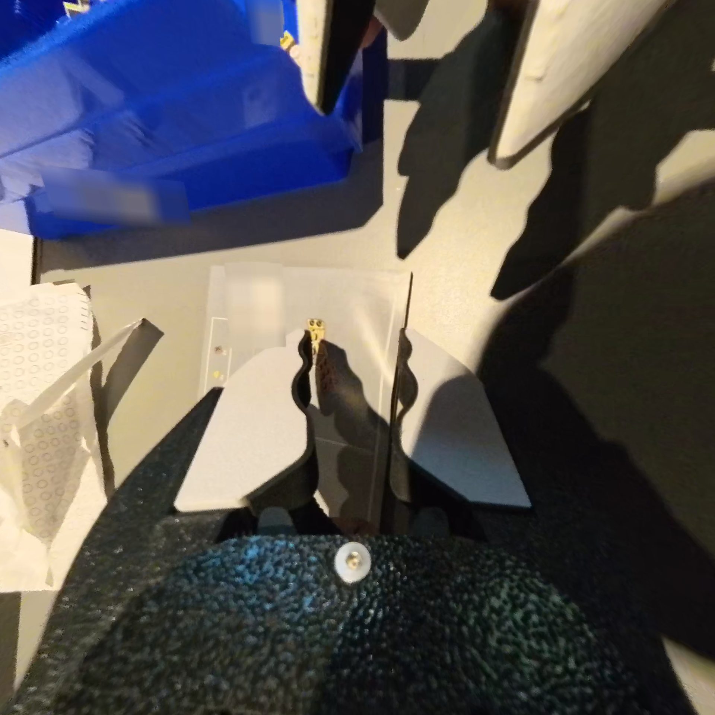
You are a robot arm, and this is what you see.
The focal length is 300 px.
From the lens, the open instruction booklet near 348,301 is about 15.9 cm away.
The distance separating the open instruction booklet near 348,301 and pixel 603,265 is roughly 11.3 cm.
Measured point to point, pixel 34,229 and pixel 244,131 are 22.5 cm apart.
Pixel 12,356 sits 21.2 cm from the camera.
